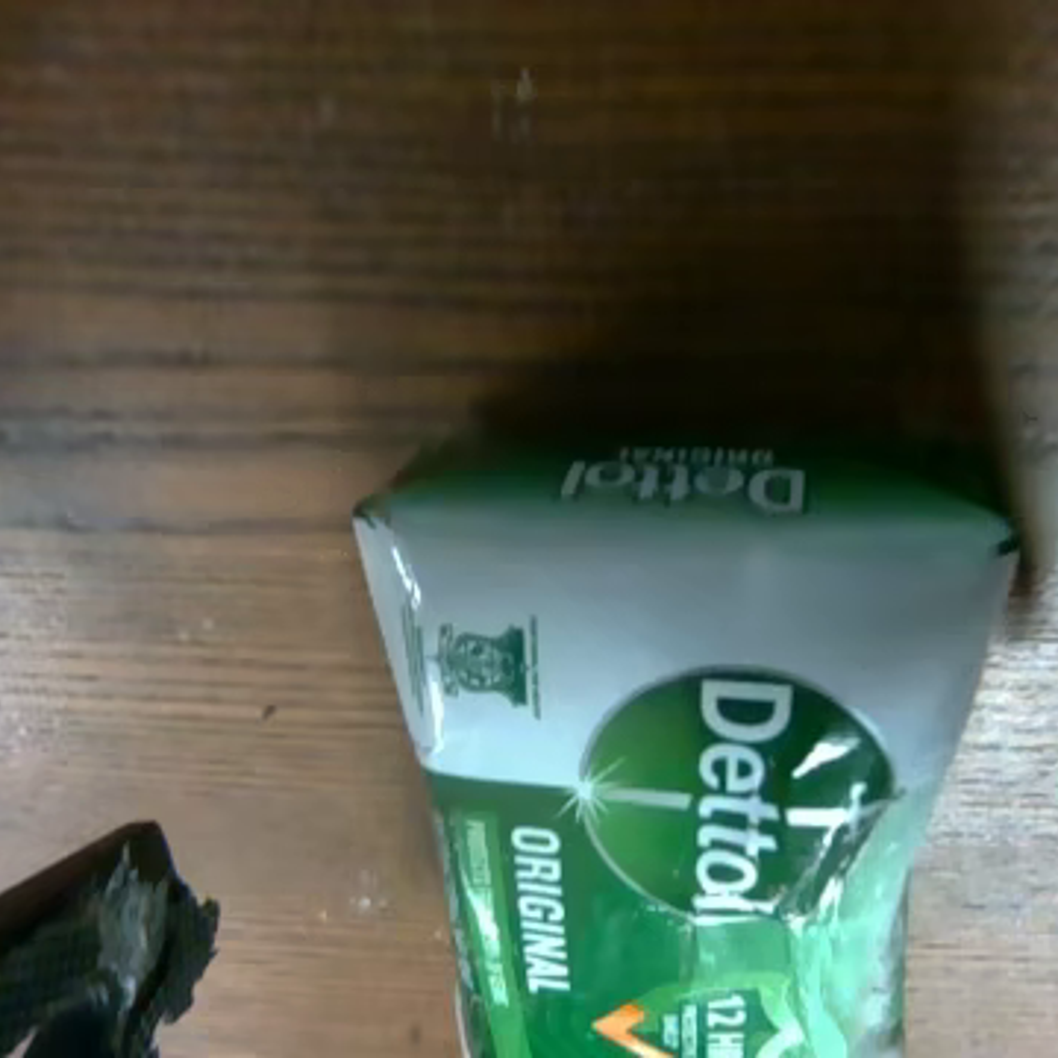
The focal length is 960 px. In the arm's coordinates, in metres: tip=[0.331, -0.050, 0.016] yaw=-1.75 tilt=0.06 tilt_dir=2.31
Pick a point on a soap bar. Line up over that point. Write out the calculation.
Soap bar: pixel (686, 618)
Spot straight below the gripper: (621, 876)
Error right in the picture ≈ 0.005 m
Error up in the picture ≈ 0.032 m
Picture right, in the arm's axes = (cos(yaw), sin(yaw)) = (cos(-1.75), sin(-1.75)) = (-0.178, -0.984)
Picture up, in the arm's axes = (-sin(yaw), cos(yaw)) = (0.984, -0.178)
Move = error right · picture right + error up · picture up = 0.005 · (-0.178, -0.984) + 0.032 · (0.984, -0.178) = (0.031, -0.011) m
New position = tip + move = (0.331, -0.050) + (0.031, -0.011) = (0.362, -0.061) m
Length of the move = √(0.031² + (-0.011)²) = 0.033 m
Lined up to begin with (within 0.02 m)? 0.033 ≥ 0.02, so no
